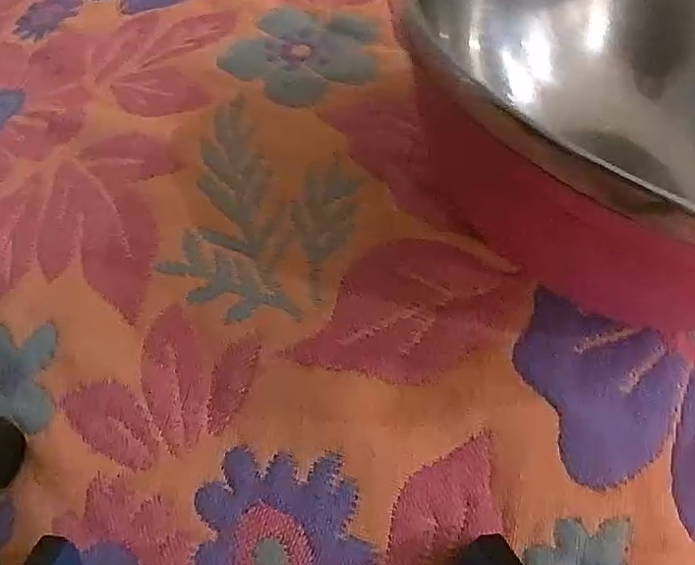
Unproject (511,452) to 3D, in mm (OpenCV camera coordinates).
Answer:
(37, 36, 126)

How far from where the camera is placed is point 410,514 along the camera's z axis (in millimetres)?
119

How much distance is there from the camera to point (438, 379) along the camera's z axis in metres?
0.136

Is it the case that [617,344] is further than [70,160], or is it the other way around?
[70,160]

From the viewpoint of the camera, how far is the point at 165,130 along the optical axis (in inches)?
7.39

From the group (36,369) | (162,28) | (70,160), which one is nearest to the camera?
(36,369)

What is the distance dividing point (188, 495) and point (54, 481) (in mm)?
33

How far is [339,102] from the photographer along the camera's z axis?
0.191 m

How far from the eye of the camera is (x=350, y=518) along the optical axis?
118 millimetres

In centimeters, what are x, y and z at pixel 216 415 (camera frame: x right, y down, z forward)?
(-2.9, 3.0, 13.1)

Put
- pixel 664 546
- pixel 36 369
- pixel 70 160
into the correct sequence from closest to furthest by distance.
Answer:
pixel 664 546 → pixel 36 369 → pixel 70 160

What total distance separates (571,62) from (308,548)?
0.145 meters

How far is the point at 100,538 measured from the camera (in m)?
0.114

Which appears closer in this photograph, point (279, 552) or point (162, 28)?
point (279, 552)

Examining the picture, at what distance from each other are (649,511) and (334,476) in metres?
0.072

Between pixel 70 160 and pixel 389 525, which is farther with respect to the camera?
pixel 70 160

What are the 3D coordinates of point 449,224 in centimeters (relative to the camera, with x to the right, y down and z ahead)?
(2.8, -1.6, 16.2)

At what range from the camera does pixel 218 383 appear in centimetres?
13.6

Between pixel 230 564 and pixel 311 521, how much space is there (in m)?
0.019

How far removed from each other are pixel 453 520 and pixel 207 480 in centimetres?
5.3

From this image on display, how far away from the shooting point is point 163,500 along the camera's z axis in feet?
0.393

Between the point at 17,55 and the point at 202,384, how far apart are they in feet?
0.638

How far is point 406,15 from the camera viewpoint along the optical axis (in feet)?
0.384
